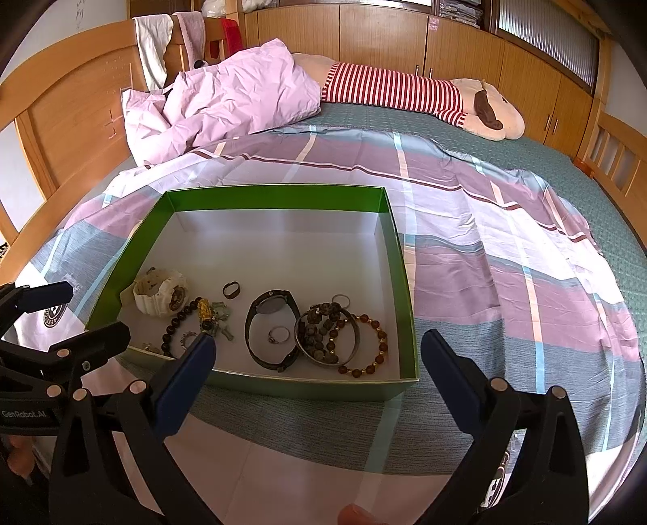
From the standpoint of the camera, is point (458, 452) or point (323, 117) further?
point (323, 117)

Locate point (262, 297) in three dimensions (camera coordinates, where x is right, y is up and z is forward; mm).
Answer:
(-52, -31, 220)

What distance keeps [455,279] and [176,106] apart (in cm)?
70.8

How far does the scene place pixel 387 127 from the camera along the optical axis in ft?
2.03

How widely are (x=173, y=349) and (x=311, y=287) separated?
0.532 feet

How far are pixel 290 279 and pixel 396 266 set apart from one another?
0.389 feet

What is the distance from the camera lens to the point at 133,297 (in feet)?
0.70

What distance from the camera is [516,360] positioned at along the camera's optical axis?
193 mm

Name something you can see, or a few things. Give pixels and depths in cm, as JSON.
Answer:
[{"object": "striped plush toy", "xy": [404, 91], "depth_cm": 71.7}, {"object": "lilac quilt", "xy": [227, 97], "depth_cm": 49.7}, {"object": "green box", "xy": [398, 259], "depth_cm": 19.9}, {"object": "black watch", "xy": [271, 331], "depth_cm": 23.0}, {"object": "checked bed cover", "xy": [506, 259], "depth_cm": 28.5}]

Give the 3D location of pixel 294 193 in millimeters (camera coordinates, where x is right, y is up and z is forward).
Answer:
(-28, 79, 274)

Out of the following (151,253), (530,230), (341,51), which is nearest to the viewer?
(151,253)

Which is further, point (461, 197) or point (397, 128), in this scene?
point (397, 128)

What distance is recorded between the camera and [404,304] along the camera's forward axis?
7.00 inches

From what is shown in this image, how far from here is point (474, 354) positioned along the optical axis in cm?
20.3

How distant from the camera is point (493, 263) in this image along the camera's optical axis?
11.08 inches

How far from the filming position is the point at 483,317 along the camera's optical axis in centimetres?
21.8

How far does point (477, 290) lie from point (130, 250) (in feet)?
1.27

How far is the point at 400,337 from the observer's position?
17.9 cm
